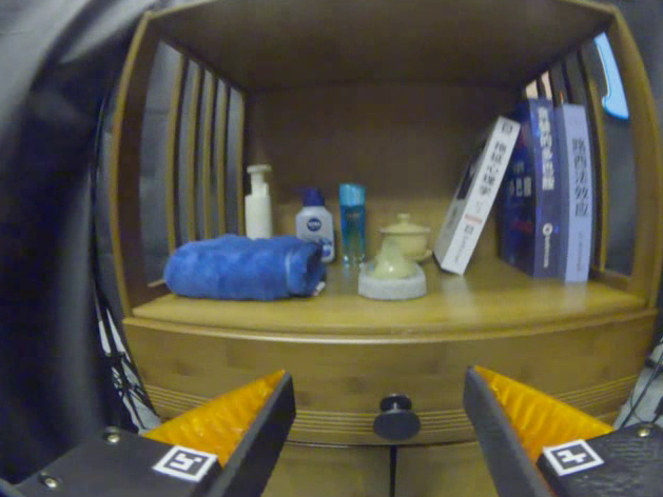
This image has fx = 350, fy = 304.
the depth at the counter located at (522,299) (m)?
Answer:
0.31 m
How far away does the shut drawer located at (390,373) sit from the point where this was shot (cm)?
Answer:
26 cm
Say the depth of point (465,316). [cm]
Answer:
28 cm
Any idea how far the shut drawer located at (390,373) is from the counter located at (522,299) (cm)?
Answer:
16 cm
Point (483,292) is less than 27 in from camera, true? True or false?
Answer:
true
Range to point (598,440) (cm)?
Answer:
6 cm
